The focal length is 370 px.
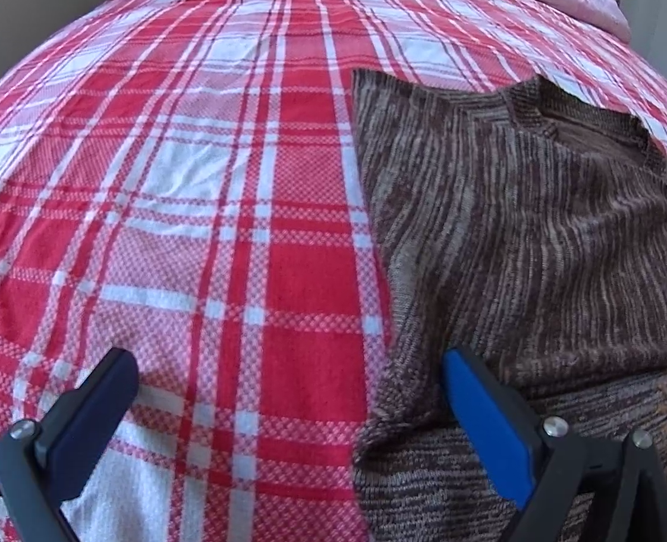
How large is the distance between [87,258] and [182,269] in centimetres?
4.6

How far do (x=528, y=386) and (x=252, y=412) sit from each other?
0.094 meters

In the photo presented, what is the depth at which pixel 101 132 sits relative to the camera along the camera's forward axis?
0.183m

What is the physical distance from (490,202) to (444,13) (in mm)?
445

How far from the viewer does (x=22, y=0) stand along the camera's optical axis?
67.2 cm

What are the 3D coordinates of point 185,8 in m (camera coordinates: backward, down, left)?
(-0.366, -0.356, 0.190)

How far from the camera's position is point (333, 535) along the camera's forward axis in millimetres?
84

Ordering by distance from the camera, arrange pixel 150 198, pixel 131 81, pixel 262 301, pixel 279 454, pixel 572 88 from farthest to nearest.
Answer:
1. pixel 572 88
2. pixel 131 81
3. pixel 150 198
4. pixel 262 301
5. pixel 279 454

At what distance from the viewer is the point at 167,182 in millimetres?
162

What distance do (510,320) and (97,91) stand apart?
307 mm

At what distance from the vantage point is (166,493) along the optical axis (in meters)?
0.085

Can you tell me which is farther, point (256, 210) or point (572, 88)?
point (572, 88)

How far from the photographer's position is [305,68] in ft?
0.794

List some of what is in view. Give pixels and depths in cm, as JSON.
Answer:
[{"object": "bedspread", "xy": [118, 198], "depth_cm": 15.2}]

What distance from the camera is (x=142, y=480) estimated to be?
0.280ft

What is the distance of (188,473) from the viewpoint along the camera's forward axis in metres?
0.090

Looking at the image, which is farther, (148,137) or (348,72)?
(348,72)

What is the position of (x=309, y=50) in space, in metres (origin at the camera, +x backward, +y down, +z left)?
(-0.262, -0.183, 0.015)
